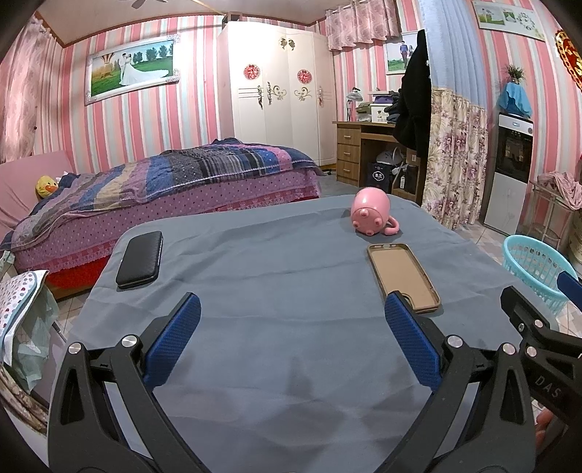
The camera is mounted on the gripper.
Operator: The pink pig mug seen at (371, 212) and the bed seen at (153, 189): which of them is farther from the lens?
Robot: the bed
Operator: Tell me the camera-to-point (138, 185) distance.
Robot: around 93.9 cm
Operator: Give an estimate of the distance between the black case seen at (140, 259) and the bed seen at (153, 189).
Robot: around 81.4 cm
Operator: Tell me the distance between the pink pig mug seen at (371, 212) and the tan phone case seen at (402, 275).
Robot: around 13.5 cm
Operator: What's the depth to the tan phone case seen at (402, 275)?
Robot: around 29.4 cm
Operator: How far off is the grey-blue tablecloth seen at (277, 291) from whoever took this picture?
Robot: around 28.9 cm
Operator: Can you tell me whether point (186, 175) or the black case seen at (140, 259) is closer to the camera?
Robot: the black case seen at (140, 259)
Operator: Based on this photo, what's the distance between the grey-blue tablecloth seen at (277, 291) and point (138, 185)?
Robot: around 105.1 cm
